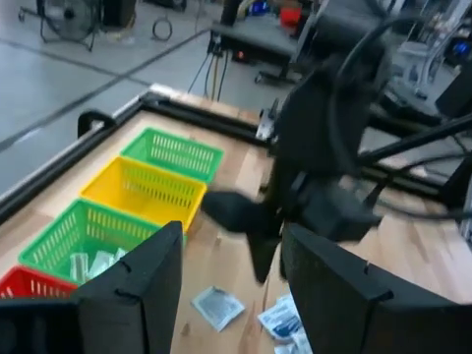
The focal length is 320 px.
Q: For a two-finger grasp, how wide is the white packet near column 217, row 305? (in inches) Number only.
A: 1.9
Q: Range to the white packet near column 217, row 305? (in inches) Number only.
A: 15.6
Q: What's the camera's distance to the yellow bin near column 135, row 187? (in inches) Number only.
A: 20.7
